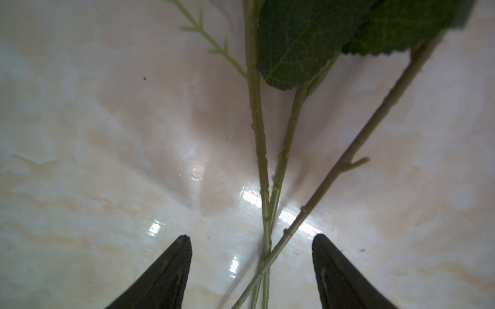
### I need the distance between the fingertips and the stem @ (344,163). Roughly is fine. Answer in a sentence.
The stem @ (344,163) sits 7 centimetres from the gripper's fingertips.

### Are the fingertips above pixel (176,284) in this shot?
Yes.

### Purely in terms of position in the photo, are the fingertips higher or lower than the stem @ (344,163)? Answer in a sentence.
In the photo, the fingertips appear lower than the stem @ (344,163).

